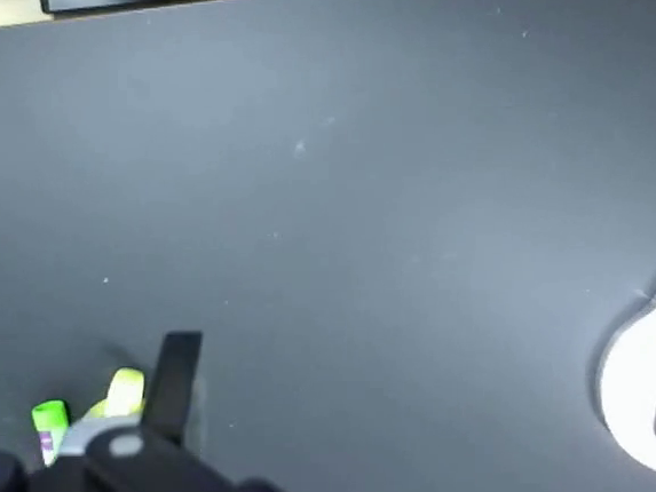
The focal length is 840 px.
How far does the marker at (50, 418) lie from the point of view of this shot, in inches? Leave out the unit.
26.5
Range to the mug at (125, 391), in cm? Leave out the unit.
65.5
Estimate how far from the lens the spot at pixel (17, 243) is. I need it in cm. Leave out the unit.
67.0
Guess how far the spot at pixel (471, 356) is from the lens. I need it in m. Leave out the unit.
0.707
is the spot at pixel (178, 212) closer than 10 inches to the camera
Nope
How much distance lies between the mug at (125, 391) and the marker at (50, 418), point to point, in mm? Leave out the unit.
73
